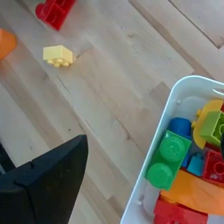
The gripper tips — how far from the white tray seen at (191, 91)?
roughly 16.8 cm
